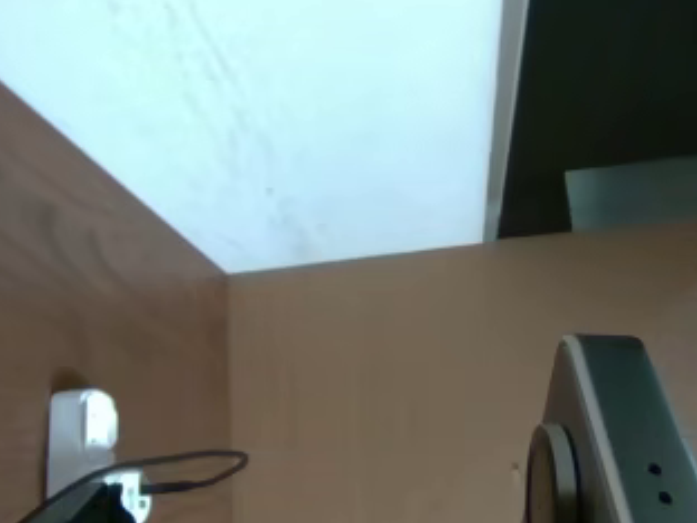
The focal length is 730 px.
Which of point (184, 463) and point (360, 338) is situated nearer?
point (184, 463)

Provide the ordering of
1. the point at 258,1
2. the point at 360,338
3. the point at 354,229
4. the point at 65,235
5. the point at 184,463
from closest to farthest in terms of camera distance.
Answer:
the point at 258,1 < the point at 65,235 < the point at 184,463 < the point at 354,229 < the point at 360,338

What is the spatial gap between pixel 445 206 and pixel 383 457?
1.049ft

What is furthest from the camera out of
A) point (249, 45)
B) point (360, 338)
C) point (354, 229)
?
point (360, 338)

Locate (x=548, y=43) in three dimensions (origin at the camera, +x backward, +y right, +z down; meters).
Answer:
(-0.605, 0.170, -0.184)

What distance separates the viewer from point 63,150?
612mm

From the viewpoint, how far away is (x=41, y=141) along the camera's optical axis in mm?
583

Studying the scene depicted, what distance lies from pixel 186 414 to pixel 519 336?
1.336 ft

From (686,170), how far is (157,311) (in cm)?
67.0

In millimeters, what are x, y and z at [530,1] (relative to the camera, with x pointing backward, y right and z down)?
(-540, 138, -196)

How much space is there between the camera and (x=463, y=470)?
870 millimetres

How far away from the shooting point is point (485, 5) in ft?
1.596

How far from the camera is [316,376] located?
3.080 ft

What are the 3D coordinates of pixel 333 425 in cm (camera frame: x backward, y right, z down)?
(-91.8, -1.6, 20.7)

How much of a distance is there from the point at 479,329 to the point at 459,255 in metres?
0.100

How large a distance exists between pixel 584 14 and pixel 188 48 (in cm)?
30.9

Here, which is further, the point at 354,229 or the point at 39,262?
the point at 354,229

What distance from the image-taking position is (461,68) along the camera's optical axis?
556mm

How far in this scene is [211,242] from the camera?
88.4 cm

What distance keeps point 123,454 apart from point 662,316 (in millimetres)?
630

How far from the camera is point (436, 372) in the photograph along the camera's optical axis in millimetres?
907

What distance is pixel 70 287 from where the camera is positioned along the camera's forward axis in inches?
23.56

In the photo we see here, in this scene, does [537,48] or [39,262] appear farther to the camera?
[537,48]
